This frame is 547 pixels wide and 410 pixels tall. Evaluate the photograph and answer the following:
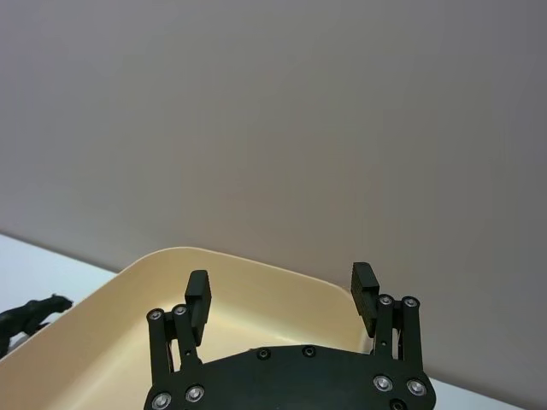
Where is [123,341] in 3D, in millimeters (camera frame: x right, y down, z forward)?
(-152, 140, 343)

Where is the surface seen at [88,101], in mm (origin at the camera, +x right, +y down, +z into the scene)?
(-192, -109, 349)

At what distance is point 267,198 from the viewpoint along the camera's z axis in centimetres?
31.1

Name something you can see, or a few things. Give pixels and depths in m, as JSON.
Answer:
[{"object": "black toy", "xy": [30, 317], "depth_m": 0.339}]

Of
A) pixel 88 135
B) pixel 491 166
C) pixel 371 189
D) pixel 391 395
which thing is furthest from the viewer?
pixel 88 135

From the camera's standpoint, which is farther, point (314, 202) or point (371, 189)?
point (314, 202)

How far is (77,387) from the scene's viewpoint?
11.83 inches

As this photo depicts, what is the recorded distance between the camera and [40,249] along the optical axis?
52.2 centimetres

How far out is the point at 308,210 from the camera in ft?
0.977

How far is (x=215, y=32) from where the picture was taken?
25.7 cm

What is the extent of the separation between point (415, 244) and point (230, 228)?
178 millimetres

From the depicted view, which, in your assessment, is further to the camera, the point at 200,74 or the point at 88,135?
the point at 88,135

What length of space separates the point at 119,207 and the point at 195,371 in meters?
0.351

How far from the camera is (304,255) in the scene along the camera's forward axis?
325 millimetres

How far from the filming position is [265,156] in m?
0.290

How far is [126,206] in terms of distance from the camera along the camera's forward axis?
406mm

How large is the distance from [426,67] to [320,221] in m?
0.145

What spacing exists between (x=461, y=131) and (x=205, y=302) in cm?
19.0
